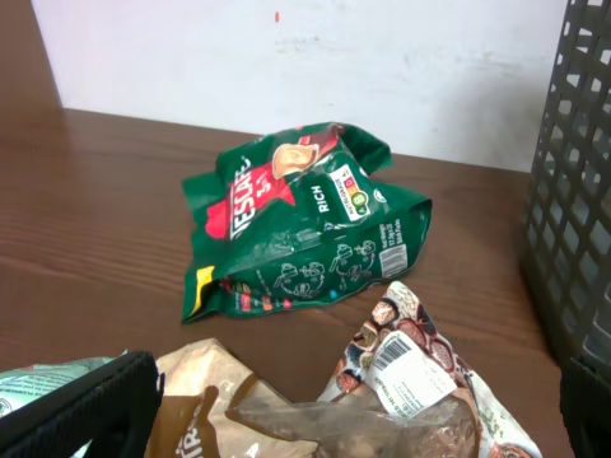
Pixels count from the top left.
[request] Wedging a spacer between the green pack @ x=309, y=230 and the patterned packet @ x=402, y=375, should it be placed just right or left of the patterned packet @ x=402, y=375 in the image?
[reply] Left.
[request] Reading the camera's view from left to right, is the gripper reached after the brown packet @ x=210, y=382?
[reply] Yes.
[request] Which side edge of the image is the brown packet @ x=210, y=382 not nearer to than the patterned packet @ x=402, y=375, left or right?
[reply] Right.
[request] Reading the picture as a north-up map, is the green pack further north than the brown packet @ x=210, y=382?
[reply] Yes.
